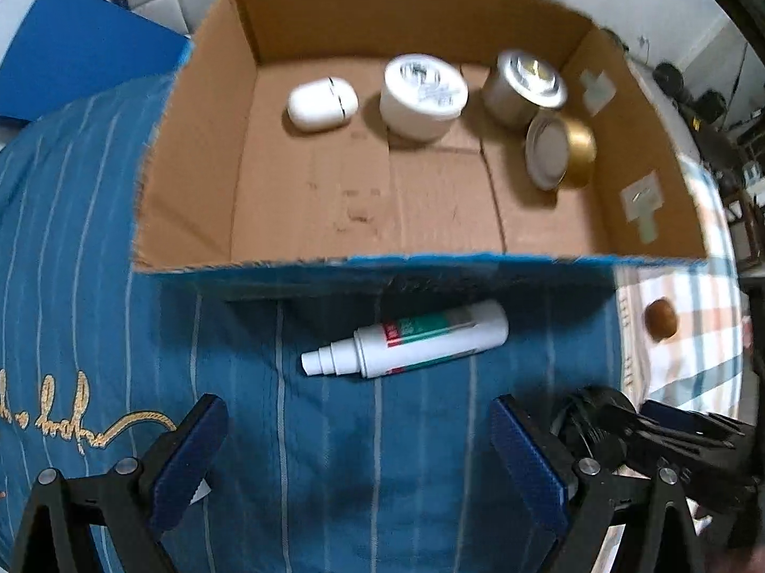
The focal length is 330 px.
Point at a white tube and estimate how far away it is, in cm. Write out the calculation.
Pixel: (406, 344)
Edges: (399, 321), (410, 368)
Size in pixels = √((410 − 399)² + (368 − 321)²) = 48 px
Actual size ≈ 2.9 cm
Depth = focal length × actual size ÷ size in pixels = 330 × 2.9 ÷ 48 = 19.9 cm
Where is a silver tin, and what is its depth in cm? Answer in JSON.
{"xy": [523, 87], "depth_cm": 18.5}
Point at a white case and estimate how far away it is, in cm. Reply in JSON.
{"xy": [321, 103], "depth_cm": 21.1}
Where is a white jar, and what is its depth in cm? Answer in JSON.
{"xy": [422, 96], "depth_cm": 19.9}
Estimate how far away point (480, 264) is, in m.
0.12
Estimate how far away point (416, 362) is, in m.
0.19
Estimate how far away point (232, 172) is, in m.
0.21
